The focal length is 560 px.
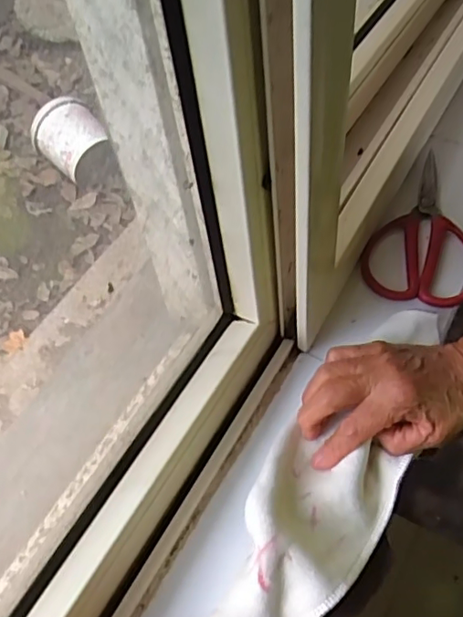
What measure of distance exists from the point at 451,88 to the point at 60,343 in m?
1.347

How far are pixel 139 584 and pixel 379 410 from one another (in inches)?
7.60

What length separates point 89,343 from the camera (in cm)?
49.9

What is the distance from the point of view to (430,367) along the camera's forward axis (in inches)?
15.06

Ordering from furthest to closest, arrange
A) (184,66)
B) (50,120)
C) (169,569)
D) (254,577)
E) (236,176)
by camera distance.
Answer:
1. (50,120)
2. (169,569)
3. (254,577)
4. (236,176)
5. (184,66)

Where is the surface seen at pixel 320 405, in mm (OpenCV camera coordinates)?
(60, 66, 375)

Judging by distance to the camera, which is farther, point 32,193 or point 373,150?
point 32,193

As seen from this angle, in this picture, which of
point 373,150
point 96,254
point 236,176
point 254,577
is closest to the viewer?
point 236,176

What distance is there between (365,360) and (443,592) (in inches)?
14.18

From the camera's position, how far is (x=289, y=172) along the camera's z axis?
0.321 meters

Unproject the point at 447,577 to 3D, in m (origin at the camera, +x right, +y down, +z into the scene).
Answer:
(0.240, 0.298, 0.596)

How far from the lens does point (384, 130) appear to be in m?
0.562

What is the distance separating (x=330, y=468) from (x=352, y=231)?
194 mm

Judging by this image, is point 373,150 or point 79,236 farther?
point 79,236

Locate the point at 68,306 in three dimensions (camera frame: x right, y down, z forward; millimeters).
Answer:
(-502, -6, 1756)

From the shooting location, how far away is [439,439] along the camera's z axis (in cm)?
37.0

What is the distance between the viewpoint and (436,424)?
36.8 centimetres

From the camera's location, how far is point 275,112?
282 mm

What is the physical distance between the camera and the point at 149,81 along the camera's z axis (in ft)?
0.910

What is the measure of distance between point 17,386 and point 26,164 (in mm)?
1208

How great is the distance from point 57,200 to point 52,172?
13.6 cm

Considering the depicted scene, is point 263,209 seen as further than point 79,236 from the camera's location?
No

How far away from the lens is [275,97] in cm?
27.3
